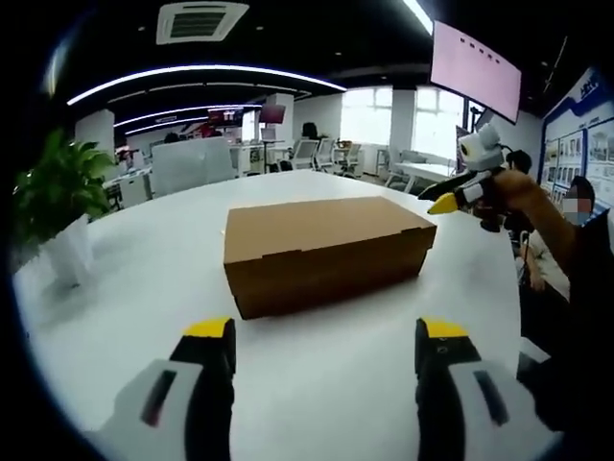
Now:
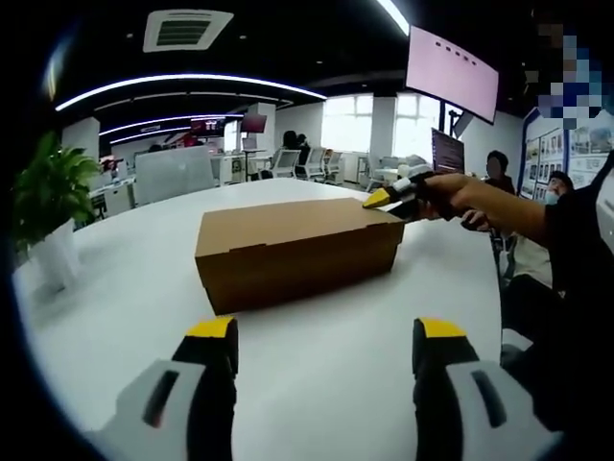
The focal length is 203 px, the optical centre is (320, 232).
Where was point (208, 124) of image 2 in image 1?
[226, 114]
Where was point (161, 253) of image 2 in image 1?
[181, 249]
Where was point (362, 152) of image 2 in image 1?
[381, 144]
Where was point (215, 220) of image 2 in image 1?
[242, 219]
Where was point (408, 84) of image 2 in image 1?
[432, 79]
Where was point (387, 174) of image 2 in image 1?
[406, 168]
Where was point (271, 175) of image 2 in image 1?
[290, 165]
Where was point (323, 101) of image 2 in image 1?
[342, 92]
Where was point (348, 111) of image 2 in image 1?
[368, 103]
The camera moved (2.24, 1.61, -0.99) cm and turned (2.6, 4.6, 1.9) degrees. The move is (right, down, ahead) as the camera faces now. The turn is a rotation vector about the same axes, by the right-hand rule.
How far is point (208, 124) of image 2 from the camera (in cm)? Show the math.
Match in image 1: (226, 114)
Lens distortion: too large to triangulate
Depth ≈ 266.6 cm
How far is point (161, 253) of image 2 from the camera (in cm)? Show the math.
Match in image 1: (181, 249)
Lens distortion: too large to triangulate
Depth ≈ 33.7 cm
